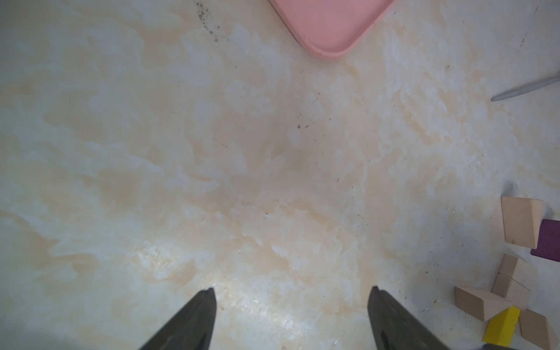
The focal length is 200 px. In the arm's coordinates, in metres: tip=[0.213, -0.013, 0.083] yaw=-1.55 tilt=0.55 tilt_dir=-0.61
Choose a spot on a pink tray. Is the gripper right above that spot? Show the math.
Pink tray: pixel (327, 24)
Spot straight below the gripper: (254, 242)
Offset right in the picture ≈ 0.064 m
Offset up in the picture ≈ 0.173 m
Picture right, in the arm's axes = (cos(yaw), sin(yaw)) = (cos(-1.55), sin(-1.55)) = (0.021, -1.000)
Picture up, in the arm's axes = (-sin(yaw), cos(yaw)) = (1.000, 0.021)
Move = offset right × picture right + offset up × picture up = 0.064 × (0.021, -1.000) + 0.173 × (1.000, 0.021) = (0.174, -0.060) m
Target = tip + move = (0.213, -0.013) + (0.174, -0.060) = (0.387, -0.073) m
Distance to move = √(0.174² + (-0.060)²) = 0.184 m
Lined up (within 0.02 m)? 0.184 ≥ 0.02, so no
